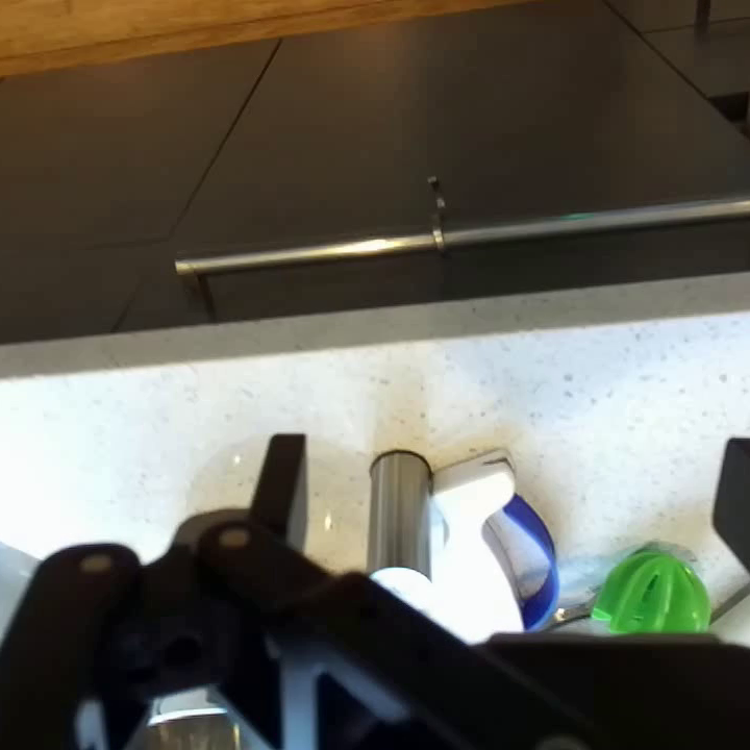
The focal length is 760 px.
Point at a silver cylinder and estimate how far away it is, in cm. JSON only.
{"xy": [399, 470], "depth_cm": 40.2}
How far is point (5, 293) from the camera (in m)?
0.508
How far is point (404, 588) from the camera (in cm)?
35.8
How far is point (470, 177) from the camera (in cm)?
56.4
